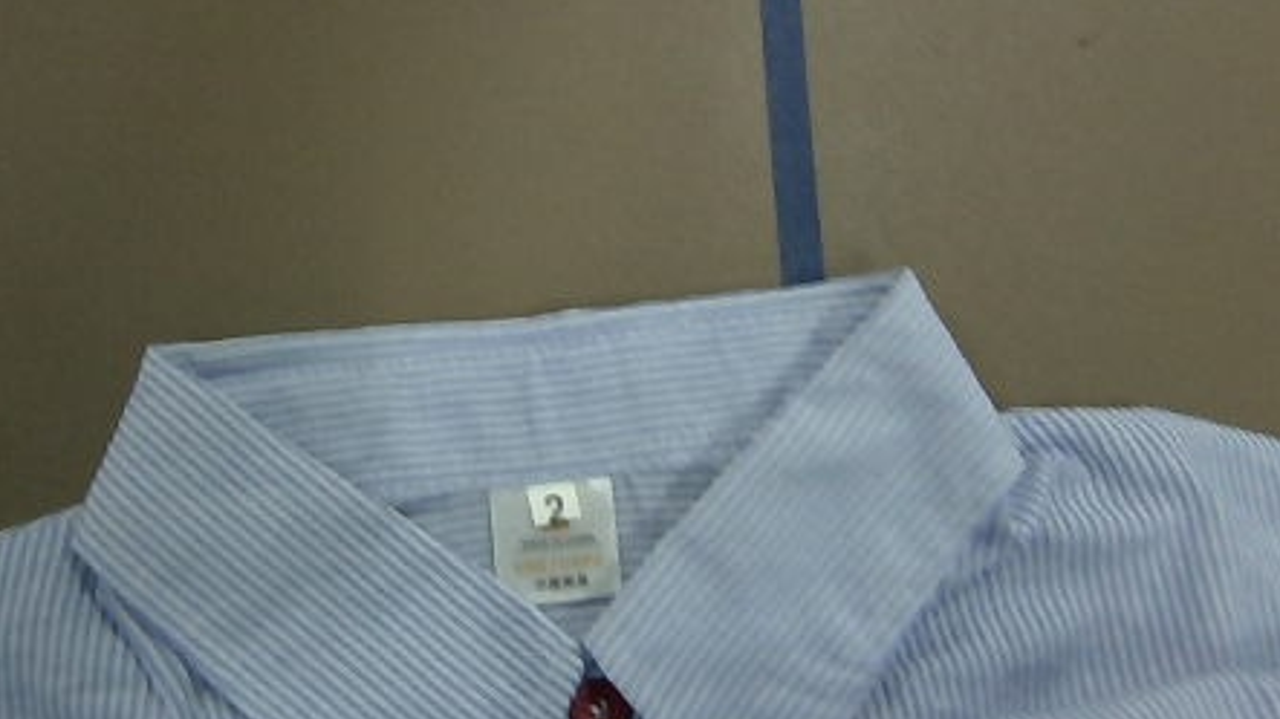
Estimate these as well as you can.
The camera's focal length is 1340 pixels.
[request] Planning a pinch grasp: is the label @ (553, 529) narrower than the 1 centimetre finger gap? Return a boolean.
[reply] False
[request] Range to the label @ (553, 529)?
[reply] 10.8 inches
